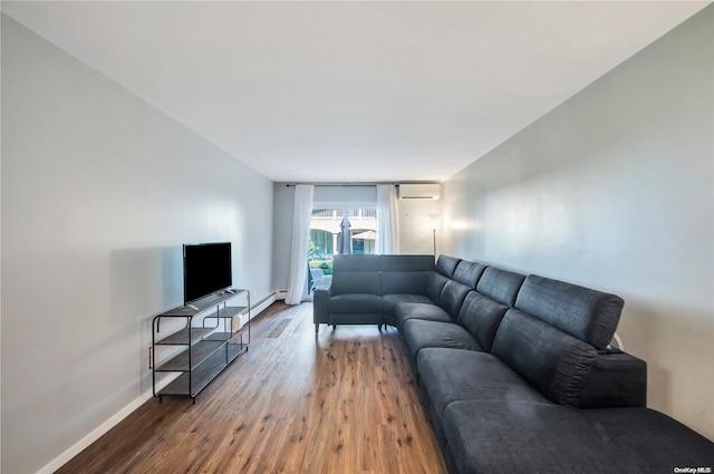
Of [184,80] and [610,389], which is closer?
[610,389]

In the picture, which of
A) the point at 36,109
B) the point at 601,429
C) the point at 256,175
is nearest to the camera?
the point at 601,429

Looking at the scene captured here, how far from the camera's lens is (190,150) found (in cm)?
273

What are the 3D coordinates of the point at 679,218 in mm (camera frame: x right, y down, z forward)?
(1582, -93, 1328)

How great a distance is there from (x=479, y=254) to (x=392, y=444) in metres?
2.60

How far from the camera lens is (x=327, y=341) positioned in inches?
135

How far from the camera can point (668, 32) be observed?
4.53ft

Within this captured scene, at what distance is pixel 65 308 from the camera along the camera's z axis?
5.10 ft

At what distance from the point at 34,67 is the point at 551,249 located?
355 centimetres

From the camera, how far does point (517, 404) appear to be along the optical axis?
1398 mm

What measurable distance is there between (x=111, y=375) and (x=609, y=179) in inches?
139

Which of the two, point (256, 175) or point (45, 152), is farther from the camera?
point (256, 175)

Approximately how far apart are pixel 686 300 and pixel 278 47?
2433 millimetres

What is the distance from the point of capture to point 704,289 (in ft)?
4.05

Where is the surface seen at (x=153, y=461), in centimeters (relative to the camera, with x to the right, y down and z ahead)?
(-120, 133, 160)

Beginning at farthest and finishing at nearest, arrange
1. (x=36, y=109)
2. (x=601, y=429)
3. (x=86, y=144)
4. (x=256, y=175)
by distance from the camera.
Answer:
(x=256, y=175), (x=86, y=144), (x=36, y=109), (x=601, y=429)

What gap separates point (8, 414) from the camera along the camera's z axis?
131 centimetres

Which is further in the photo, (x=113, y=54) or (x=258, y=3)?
(x=113, y=54)

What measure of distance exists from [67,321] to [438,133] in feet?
10.4

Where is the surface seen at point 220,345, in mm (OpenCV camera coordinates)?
(-1325, 1049, 2629)

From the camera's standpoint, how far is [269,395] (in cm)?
229

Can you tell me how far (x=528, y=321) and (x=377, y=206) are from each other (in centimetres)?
379

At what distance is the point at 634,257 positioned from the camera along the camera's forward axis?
5.08ft
